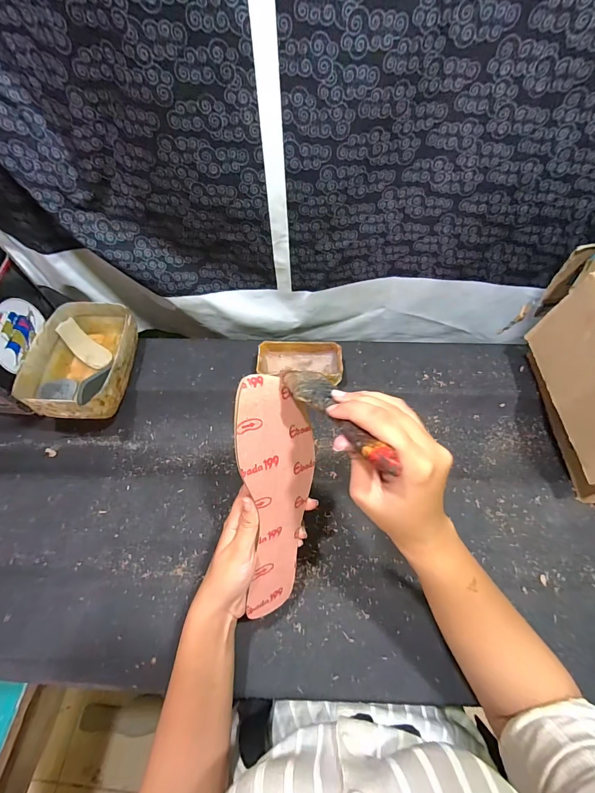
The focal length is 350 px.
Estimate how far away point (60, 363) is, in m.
0.50
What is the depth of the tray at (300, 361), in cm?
54.5
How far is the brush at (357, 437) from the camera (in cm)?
26.6
